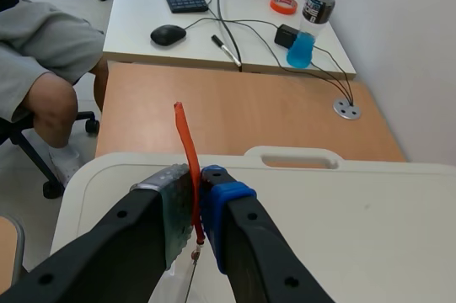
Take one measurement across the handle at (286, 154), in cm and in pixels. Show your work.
True size ≈ 12.7 cm
Edge pixels: (246, 151), (343, 160)
Size in pixels = sqrt((343 - 246)^2 + (160 - 151)^2) = 97 px
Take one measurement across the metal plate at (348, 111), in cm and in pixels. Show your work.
True size ≈ 7.2 cm
Edge pixels: (334, 102), (359, 116)
Size in pixels = sqrt((359 - 334)^2 + (116 - 102)^2) = 29 px
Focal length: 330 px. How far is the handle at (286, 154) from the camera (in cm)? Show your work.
Depth = focal length * true size / size in pixels = 330 * 12.7 / 97 = 43.2 cm
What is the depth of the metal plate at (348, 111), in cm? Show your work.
Depth = focal length * true size / size in pixels = 330 * 7.2 / 29 = 81.9 cm
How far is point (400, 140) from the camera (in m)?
0.80
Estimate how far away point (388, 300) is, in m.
0.33
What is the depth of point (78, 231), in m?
0.32
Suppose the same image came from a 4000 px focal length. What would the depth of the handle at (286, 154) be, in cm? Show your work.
Depth = focal length * true size / size in pixels = 4000 * 12.7 / 97 = 523.7 cm
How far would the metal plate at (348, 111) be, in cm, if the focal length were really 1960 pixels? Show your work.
Depth = focal length * true size / size in pixels = 1960 * 7.2 / 29 = 486.6 cm
